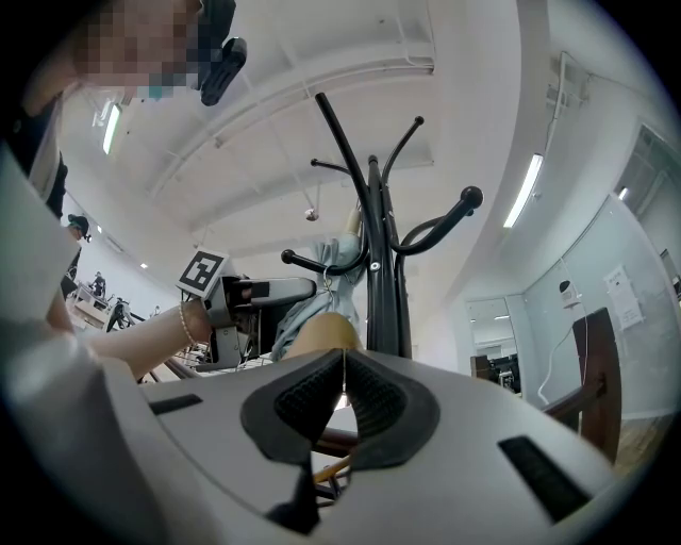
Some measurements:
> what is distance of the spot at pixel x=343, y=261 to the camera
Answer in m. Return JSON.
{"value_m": 0.211}
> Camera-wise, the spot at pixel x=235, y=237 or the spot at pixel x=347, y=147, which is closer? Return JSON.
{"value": "spot at pixel x=347, y=147"}
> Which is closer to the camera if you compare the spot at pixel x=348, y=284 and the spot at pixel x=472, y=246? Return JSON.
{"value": "spot at pixel x=348, y=284"}
